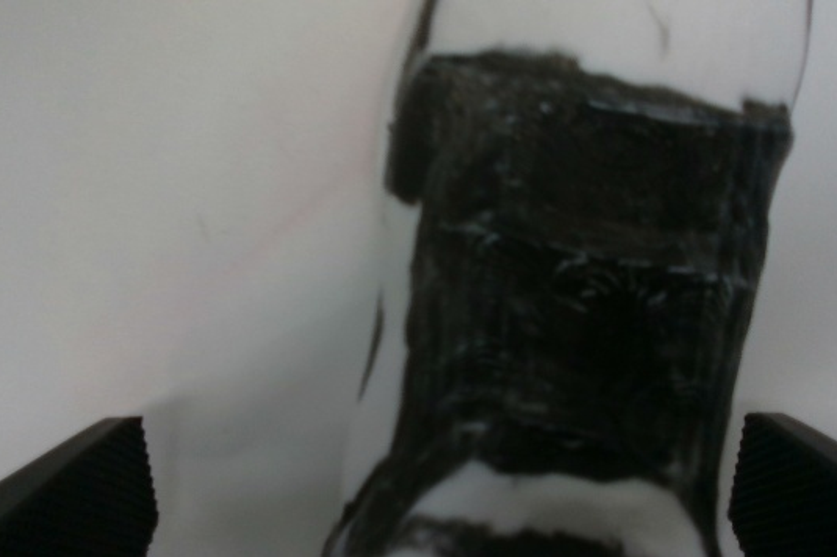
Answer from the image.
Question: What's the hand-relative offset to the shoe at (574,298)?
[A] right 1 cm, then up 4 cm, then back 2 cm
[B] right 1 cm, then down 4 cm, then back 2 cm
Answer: A

